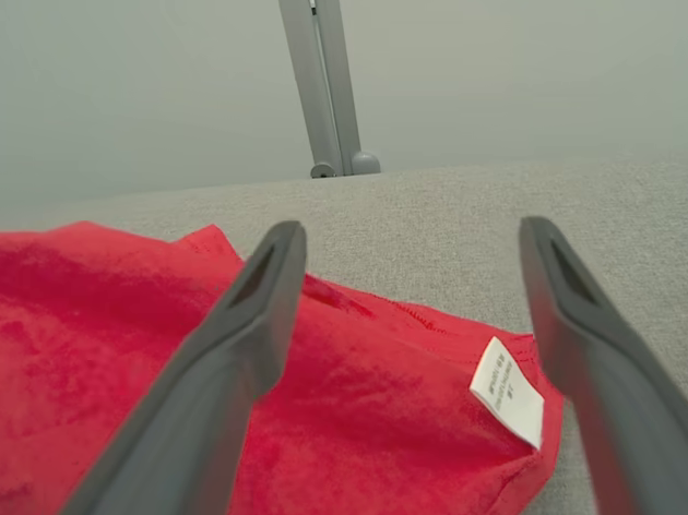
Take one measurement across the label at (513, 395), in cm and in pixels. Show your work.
Real size ≈ 3.2 cm
Edges: (480, 361), (542, 426)
Apparent size = √((542 - 480)² + (426 - 361)²) = 90 px
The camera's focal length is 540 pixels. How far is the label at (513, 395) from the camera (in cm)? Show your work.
Depth = focal length × real size / apparent size = 540 × 3.2 / 90 = 19.2 cm
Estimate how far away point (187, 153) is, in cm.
75.7
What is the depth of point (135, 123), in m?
0.737
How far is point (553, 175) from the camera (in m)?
0.412
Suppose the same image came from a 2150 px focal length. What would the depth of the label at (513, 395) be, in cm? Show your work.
Depth = focal length × real size / apparent size = 2150 × 3.2 / 90 = 76.4 cm
